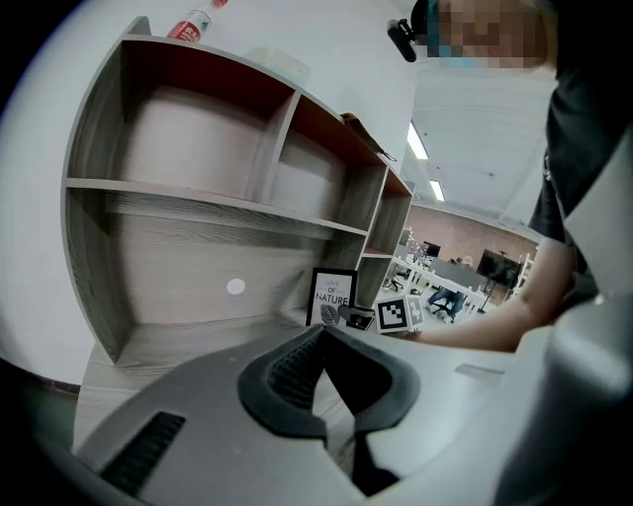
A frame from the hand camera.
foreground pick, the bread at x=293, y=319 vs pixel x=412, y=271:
can't see any bread
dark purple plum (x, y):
no dark purple plum visible
